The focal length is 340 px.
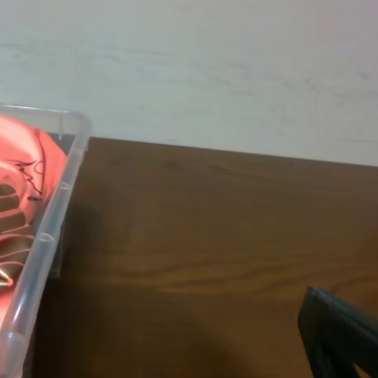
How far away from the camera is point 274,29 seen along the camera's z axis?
1.835 feet

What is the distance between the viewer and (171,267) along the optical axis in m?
0.360

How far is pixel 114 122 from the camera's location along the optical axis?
0.585 metres

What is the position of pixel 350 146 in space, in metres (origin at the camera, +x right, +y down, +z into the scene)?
(0.296, -0.080, 0.695)

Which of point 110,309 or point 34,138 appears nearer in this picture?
point 34,138

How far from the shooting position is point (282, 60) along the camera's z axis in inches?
23.12

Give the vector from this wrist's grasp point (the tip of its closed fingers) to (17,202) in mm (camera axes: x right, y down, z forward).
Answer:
(-91, -26, 105)

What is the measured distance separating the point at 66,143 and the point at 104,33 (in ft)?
0.897

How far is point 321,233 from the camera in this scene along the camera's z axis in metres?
0.476

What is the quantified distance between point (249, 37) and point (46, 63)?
12.76 inches

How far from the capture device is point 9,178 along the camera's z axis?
0.204 meters

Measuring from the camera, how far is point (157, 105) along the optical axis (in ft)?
1.917

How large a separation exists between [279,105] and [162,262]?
0.392 meters

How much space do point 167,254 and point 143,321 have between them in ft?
0.307

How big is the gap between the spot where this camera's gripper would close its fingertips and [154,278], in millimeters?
254

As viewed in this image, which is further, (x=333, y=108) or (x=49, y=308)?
(x=333, y=108)

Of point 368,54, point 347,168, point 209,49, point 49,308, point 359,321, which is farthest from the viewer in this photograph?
point 347,168

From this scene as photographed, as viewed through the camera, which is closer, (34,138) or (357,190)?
(34,138)

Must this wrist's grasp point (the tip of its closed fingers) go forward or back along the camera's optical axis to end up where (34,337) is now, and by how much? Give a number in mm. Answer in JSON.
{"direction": "forward", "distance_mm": 161}

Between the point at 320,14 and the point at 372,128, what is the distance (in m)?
0.236

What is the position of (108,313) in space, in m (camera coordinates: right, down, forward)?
(-0.071, 0.110, 0.292)

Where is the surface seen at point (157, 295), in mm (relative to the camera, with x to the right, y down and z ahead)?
(-31, 101, 323)

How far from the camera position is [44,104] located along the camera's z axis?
54.3 centimetres

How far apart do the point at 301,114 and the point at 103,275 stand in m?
0.475

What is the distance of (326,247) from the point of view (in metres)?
0.451

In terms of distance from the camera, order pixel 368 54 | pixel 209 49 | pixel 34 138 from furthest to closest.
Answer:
1. pixel 368 54
2. pixel 209 49
3. pixel 34 138

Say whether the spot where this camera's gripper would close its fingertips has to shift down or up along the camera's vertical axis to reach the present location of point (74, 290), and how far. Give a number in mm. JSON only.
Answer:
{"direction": "down", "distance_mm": 60}
